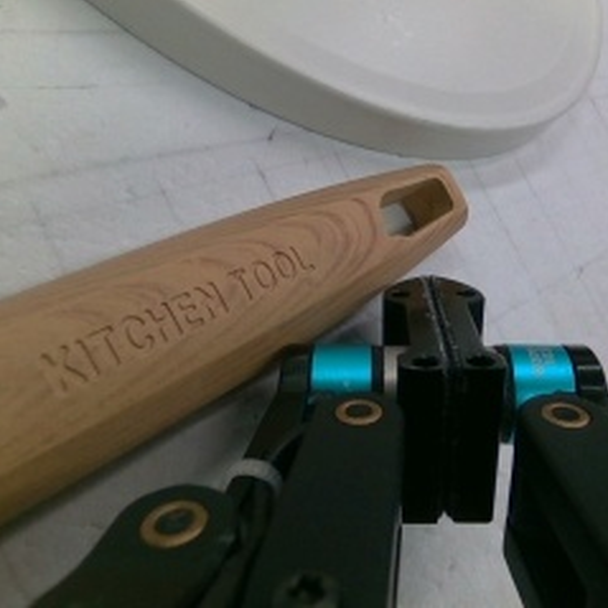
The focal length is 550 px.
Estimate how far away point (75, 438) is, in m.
0.067
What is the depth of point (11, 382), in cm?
6.3
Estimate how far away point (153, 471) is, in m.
0.080
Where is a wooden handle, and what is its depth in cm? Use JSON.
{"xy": [1, 400], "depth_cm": 6.2}
